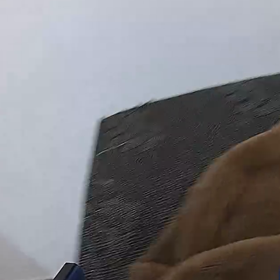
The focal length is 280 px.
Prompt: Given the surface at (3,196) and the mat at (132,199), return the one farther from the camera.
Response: surface at (3,196)

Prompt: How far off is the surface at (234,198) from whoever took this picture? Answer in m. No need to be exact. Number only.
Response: 0.19

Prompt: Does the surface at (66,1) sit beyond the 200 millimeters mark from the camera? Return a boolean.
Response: True

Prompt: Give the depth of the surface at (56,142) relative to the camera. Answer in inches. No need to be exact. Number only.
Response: 18

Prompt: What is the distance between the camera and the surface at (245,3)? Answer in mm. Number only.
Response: 323

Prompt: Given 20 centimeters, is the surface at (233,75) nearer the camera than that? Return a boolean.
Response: False

